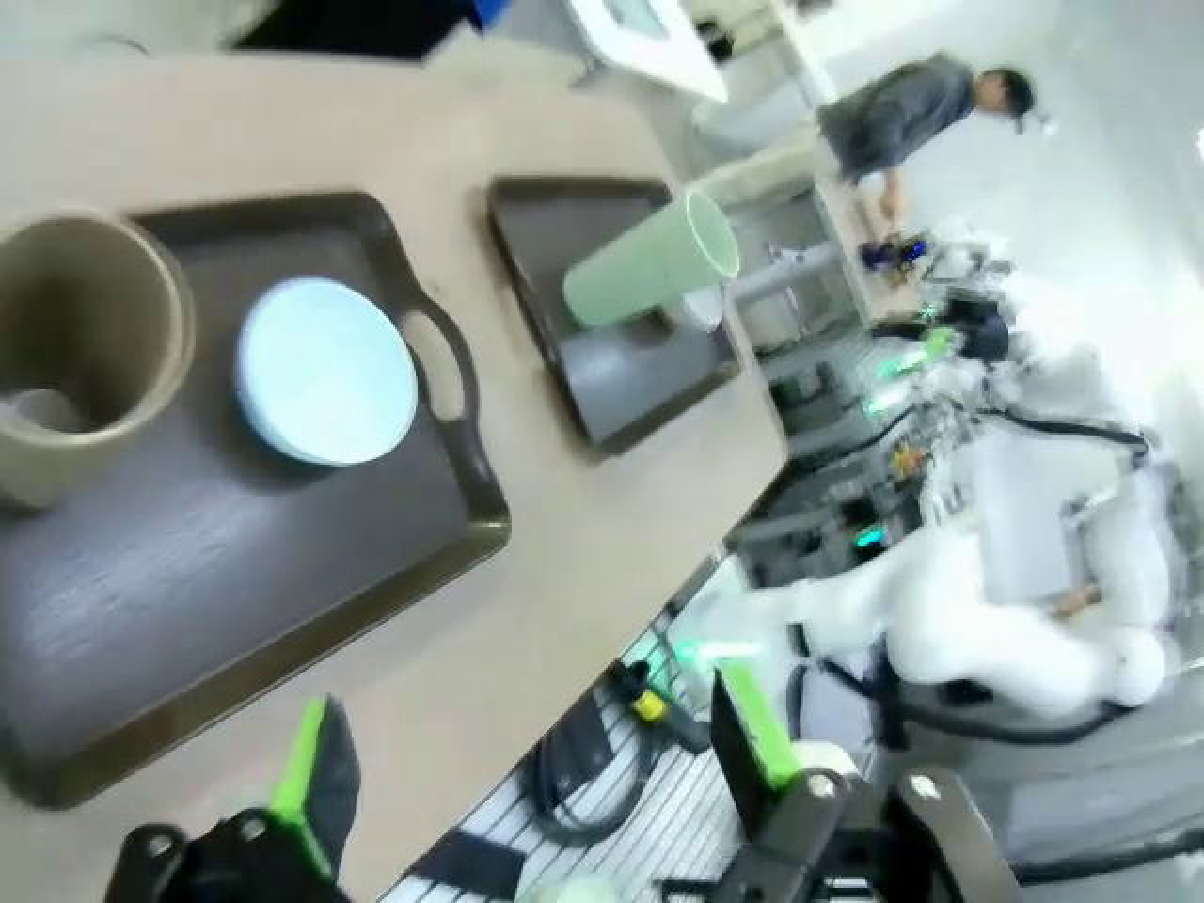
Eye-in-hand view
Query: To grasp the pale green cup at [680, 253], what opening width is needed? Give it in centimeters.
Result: Just about 7.7 centimeters.
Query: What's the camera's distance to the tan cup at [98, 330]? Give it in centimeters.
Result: It's 23.5 centimeters away.
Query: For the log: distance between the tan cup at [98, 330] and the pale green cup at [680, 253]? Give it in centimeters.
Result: The distance is about 45.9 centimeters.
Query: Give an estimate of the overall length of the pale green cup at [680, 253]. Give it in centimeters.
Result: I'd put the pale green cup at [680, 253] at 17.4 centimeters.
